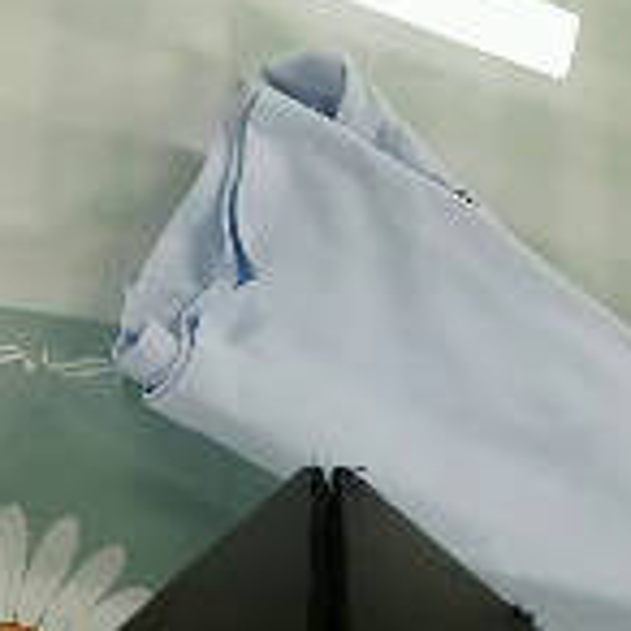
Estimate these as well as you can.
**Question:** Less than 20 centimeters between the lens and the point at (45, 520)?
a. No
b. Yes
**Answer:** a

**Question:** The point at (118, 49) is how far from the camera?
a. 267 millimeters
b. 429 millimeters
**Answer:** b

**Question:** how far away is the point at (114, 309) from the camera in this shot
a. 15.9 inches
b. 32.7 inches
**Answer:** a

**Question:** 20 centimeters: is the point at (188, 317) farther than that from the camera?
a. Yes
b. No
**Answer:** a

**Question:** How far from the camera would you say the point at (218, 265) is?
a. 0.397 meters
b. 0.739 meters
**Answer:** a

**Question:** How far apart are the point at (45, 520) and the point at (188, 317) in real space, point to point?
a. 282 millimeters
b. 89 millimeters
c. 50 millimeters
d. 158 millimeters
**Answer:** b

